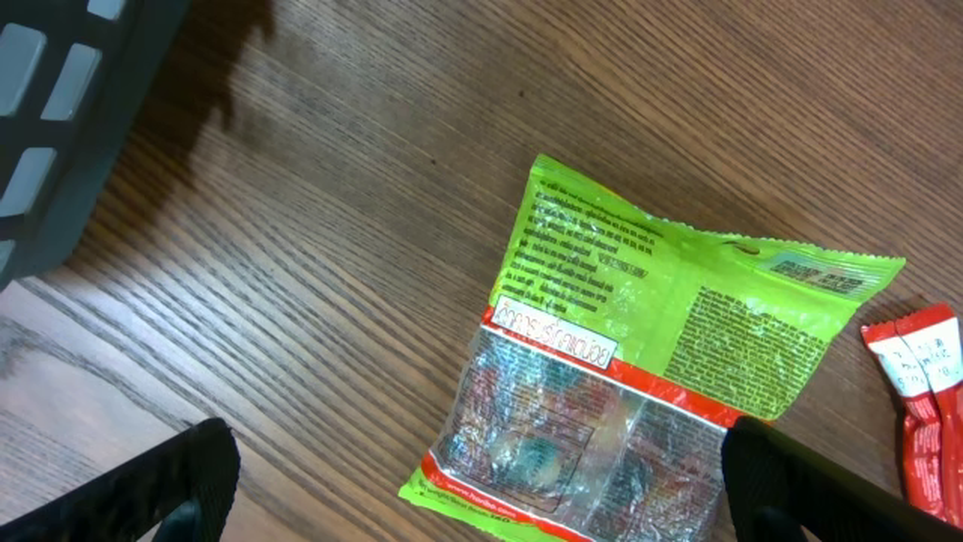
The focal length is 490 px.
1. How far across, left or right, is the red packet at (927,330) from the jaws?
Right by 187mm
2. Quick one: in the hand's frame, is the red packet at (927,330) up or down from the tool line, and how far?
Down by 39mm
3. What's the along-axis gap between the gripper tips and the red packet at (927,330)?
Approximately 101mm
